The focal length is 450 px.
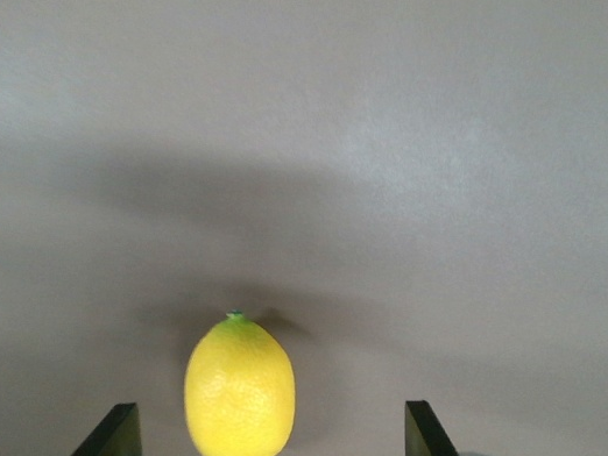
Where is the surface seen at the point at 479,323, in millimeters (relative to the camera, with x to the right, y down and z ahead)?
(103, 57, 263)

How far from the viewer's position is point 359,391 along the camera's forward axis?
26.9cm

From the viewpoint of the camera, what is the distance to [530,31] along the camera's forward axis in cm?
24.1

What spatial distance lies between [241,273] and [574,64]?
0.215 m

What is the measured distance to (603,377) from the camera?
0.266m

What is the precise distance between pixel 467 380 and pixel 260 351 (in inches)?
5.30

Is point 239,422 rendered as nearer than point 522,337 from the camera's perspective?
Yes

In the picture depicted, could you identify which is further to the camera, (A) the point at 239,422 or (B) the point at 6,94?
(B) the point at 6,94

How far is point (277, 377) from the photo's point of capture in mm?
213

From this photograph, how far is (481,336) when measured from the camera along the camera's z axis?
0.865ft

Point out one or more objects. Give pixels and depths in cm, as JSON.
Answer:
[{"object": "lemon", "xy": [239, 394], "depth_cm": 20.1}]

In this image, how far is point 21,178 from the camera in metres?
0.254

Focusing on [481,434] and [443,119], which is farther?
[481,434]

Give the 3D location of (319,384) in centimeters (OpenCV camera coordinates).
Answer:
(1.0, 9.5, 26.9)

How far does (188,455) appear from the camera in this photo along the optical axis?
275mm

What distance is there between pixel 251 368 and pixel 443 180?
0.145m

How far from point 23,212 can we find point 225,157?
121 millimetres

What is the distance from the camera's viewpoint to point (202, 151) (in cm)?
25.1
